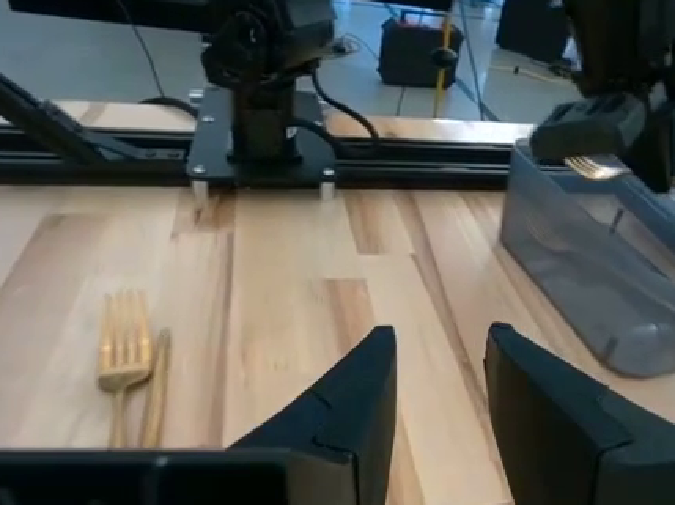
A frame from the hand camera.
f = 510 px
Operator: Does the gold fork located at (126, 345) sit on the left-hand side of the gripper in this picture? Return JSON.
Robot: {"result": true}
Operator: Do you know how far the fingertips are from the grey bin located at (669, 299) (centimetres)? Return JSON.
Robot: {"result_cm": 23.5}
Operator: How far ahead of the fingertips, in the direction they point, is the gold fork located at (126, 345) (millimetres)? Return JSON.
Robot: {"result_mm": 152}
